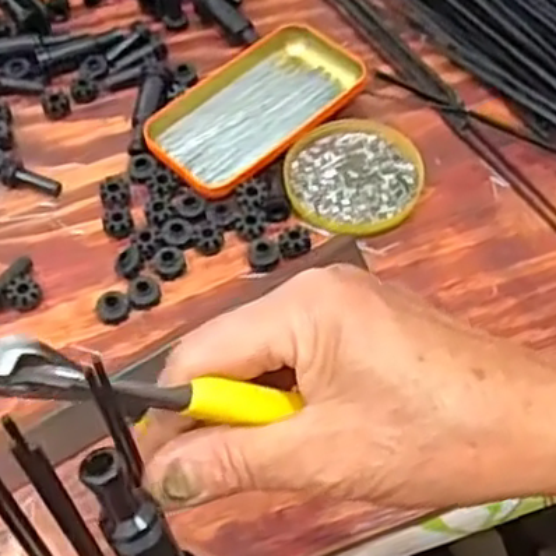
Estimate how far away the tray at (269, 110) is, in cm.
58.0
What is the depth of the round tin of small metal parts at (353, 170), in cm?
55.0
